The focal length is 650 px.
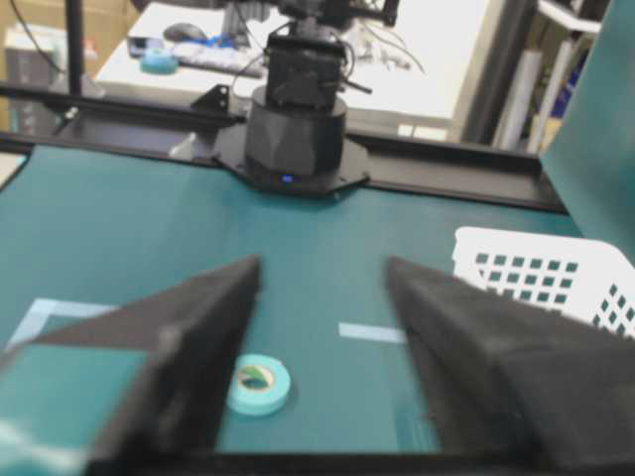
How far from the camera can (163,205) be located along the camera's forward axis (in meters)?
0.725

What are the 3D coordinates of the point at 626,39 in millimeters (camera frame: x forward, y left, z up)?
(764, -373, 248)

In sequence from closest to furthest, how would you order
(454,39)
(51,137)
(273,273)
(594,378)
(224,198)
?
(594,378) < (273,273) < (224,198) < (51,137) < (454,39)

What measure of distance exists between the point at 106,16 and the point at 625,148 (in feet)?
6.471

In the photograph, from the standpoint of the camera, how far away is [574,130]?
34.19 inches

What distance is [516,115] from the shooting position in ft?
9.758

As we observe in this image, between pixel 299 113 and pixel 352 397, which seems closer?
pixel 352 397

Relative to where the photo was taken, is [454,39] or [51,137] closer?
[51,137]

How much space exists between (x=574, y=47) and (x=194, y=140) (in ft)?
7.019

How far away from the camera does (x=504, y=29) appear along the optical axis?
2772mm

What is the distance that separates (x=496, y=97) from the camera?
2894 mm

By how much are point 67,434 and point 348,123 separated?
120.0cm

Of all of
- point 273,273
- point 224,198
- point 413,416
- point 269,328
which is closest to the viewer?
point 413,416

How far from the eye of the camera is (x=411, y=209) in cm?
80.4

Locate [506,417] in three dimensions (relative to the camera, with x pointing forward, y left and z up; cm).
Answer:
(8.4, -2.5, -2.2)

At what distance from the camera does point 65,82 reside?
0.959m

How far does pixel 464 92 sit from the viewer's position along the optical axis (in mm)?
3090

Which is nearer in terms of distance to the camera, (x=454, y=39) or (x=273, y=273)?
(x=273, y=273)

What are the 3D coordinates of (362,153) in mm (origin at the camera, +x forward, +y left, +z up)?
(881, -68, 129)

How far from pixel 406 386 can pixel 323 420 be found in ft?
0.276

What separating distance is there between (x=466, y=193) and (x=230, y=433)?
1.683 ft

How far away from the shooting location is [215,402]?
4.83 inches

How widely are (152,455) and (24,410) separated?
0.016m
